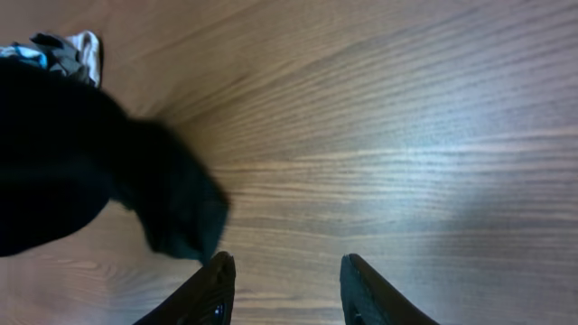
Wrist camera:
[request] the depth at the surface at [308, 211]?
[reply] Roughly 13.4 inches from the viewpoint.
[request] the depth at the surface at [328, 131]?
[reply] Roughly 13.1 inches from the viewpoint.
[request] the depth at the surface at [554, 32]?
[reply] Roughly 9.3 inches from the viewpoint.
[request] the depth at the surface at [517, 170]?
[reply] Roughly 9.6 inches from the viewpoint.
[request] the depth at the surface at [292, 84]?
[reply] Roughly 14.1 inches from the viewpoint.
